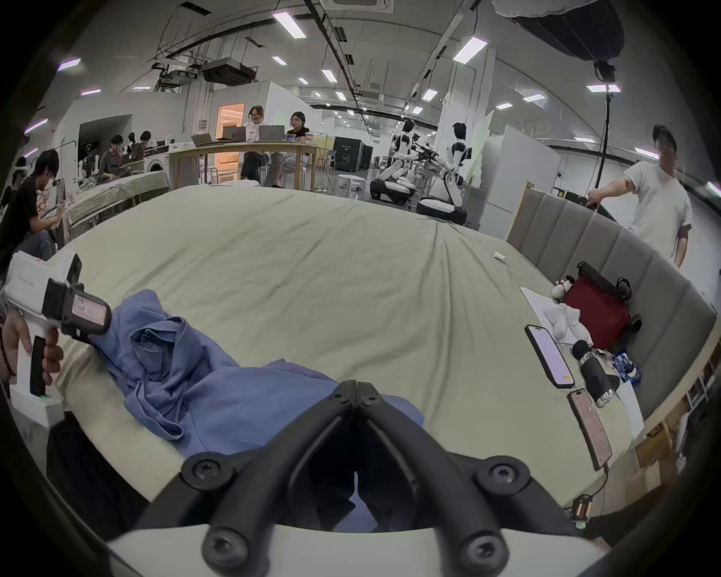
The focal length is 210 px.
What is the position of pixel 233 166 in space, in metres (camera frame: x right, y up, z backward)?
(-4.269, 4.098, -5.583)

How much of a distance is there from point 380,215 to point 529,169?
295.0 centimetres

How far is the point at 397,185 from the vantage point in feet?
11.14

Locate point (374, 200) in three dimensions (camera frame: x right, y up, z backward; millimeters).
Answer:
(242, 1551, -3526)

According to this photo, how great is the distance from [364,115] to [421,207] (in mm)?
6552

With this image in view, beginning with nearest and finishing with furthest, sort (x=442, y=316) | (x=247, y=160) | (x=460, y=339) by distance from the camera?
(x=460, y=339), (x=442, y=316), (x=247, y=160)

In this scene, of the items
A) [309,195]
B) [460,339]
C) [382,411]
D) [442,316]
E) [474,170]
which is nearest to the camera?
[382,411]

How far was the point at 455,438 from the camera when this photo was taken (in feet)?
0.59

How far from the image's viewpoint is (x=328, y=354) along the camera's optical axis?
249 mm

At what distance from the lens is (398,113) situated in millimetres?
6320

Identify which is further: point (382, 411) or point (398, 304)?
point (398, 304)

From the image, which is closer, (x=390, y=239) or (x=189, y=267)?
(x=189, y=267)

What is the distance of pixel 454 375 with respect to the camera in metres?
0.25

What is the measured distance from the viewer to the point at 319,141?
647.0 cm

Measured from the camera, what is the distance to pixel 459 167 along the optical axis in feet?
7.82

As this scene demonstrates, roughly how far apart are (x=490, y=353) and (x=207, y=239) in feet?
2.10

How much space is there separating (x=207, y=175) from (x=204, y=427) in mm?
3246

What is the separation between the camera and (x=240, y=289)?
0.31m

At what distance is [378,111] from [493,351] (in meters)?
9.24

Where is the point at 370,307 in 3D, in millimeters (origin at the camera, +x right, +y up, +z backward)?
(15, -29, -337)

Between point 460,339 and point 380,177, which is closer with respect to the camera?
point 460,339

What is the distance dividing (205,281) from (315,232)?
1.047ft

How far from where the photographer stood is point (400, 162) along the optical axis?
10.505ft
